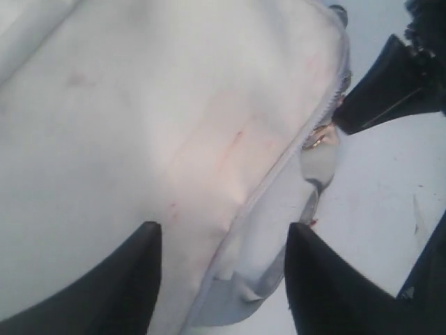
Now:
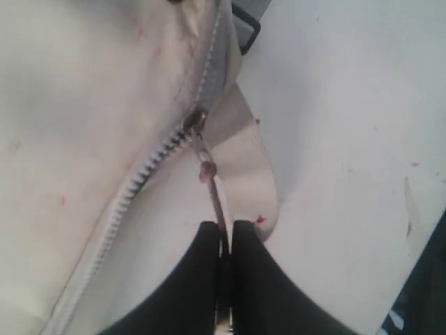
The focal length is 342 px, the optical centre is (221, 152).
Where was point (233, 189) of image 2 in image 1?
[312, 189]
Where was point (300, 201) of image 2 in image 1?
[350, 203]
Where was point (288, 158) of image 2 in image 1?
[344, 175]
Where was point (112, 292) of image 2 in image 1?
[241, 243]
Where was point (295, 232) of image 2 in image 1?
[347, 222]
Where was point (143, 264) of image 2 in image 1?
[259, 228]
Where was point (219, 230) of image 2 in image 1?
on the gripper
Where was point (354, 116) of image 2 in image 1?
[383, 154]
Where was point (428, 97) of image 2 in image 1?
[430, 147]
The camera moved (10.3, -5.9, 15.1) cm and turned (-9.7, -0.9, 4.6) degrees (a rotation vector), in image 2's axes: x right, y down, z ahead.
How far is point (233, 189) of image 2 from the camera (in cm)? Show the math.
Match in image 1: (312, 189)
Lens distortion: small
With the camera's turn undone = (312, 189) rotated by (9.7, 0.9, -4.6) degrees = (318, 123)
Parallax in x = 318 - 233 = 85 px
Pixels from centre = 318 - 221 = 97 px
Depth = (focal length × move right - pixels from centre × move ahead) / parallax = (342 × 10.3 - 97 × 15.1) / 85 = (3522.6 - 1464.7) / 85 = 2057.9 / 85 = 24.2 cm
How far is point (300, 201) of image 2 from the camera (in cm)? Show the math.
Match in image 1: (350, 203)
Lens distortion: small
With the camera's turn undone = (350, 203) rotated by (9.7, 0.9, -4.6) degrees = (356, 134)
Parallax in y = 134 - 201 = -67 px
Pixels from centre = 134 - 152 = -18 px
Depth = (focal length × move down - pixels from centre × move ahead) / parallax = (342 × (-5.9) - (-18) × 15.1) / (-67) = (-2017.8 - (-271.8)) / (-67) = -1746 / (-67) = 26.1 cm
